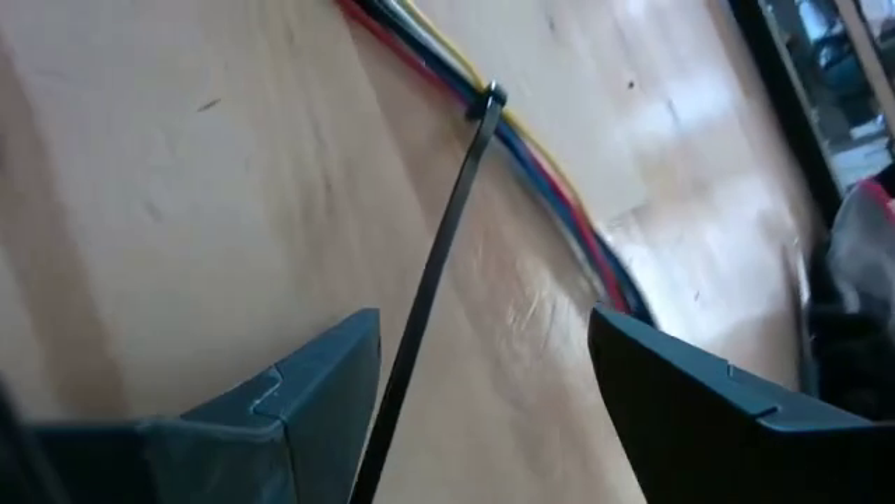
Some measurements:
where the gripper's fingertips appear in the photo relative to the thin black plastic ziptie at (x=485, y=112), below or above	below
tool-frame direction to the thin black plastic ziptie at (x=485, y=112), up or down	up
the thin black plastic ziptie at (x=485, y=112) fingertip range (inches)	3.1
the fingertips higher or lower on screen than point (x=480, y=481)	higher
